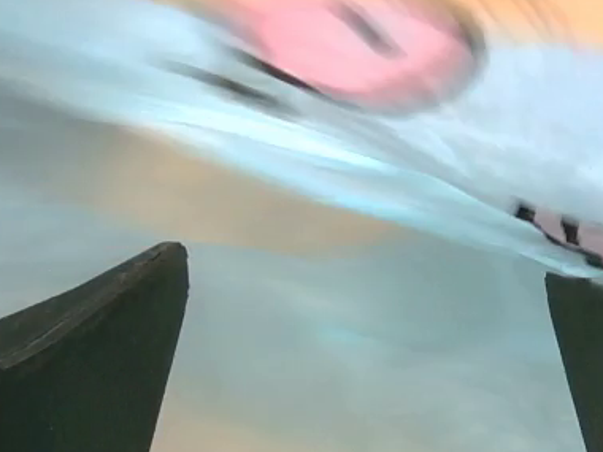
I'm trying to figure out if point (103, 371) or point (21, 351) is closer to the camera. Which? Answer in JSON. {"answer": "point (21, 351)"}
Which of point (575, 276) and point (118, 21) is at the front, depth-wise? Answer in JSON. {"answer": "point (575, 276)"}
Please report the distance between the lens and point (35, 381). (in centimeters) Answer in JSON. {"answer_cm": 8.9}
camera to point (34, 81) distance pls
(in centimeters) Answer in JSON. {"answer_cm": 36.3}
What's the distance between point (35, 381) and point (103, 371), in centimeters? Answer in JSON. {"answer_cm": 2.2}
what depth is point (181, 218) at
(in centimeters) Answer in JSON. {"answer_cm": 32.8}
Estimate the real-world distance between point (181, 218) and point (575, 276). (in centimeters) Answer in JSON. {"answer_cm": 23.5}
